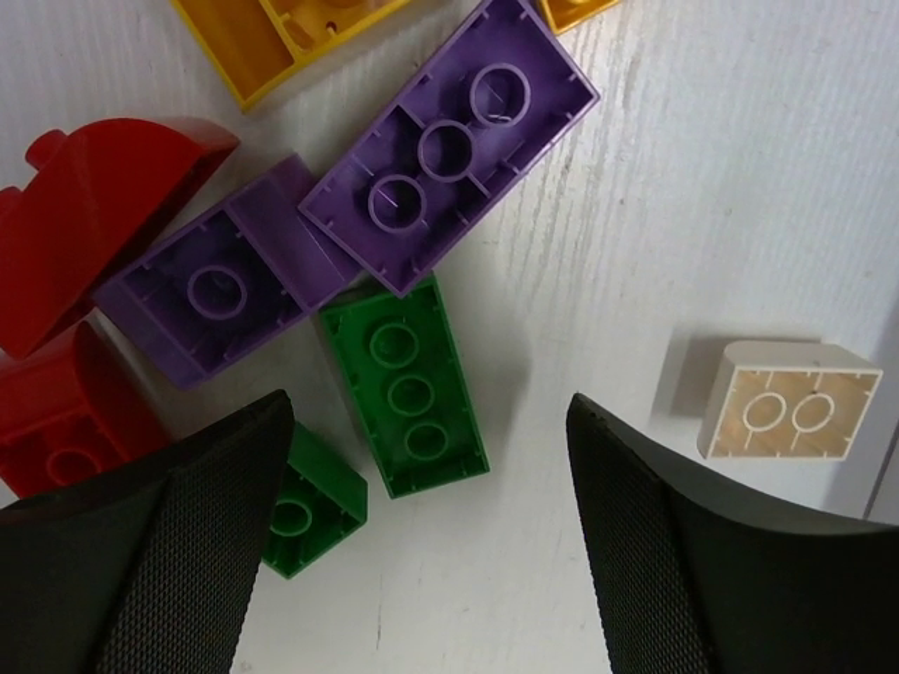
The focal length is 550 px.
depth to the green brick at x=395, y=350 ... 15 cm
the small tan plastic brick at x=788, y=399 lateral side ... right
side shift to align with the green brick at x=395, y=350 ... left 1 cm
